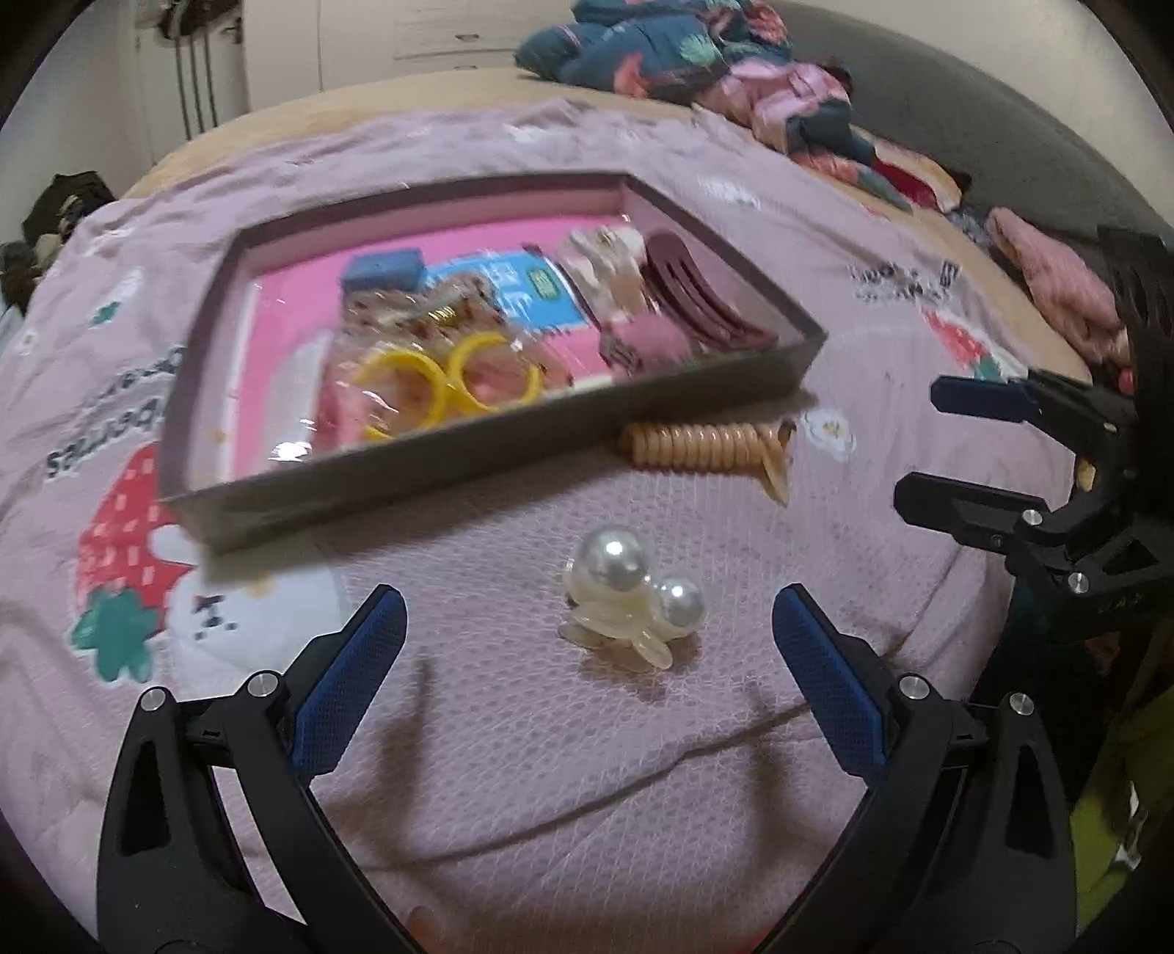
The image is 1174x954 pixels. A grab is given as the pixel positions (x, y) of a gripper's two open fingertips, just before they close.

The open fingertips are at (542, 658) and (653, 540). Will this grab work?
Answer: Yes

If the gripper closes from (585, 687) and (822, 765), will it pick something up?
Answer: No

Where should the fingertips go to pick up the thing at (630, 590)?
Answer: [[570, 672], [663, 556]]

